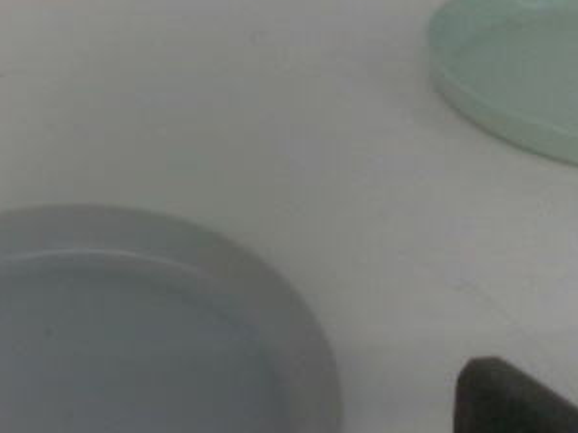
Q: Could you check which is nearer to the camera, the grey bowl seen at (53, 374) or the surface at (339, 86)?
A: grey bowl seen at (53, 374)
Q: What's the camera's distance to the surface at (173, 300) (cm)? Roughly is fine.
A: 33
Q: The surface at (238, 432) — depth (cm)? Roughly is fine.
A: 28
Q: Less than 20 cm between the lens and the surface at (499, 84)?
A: Nope
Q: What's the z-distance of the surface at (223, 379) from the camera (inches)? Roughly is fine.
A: 12
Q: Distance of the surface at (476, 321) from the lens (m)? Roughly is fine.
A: 0.33
